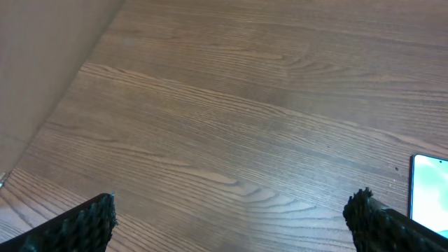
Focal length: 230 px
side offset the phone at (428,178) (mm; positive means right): 323
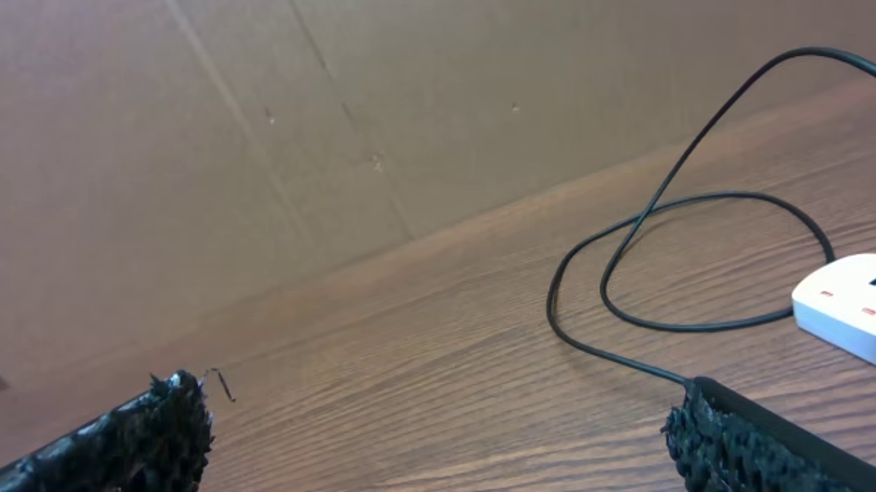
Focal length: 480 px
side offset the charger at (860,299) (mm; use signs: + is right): 227
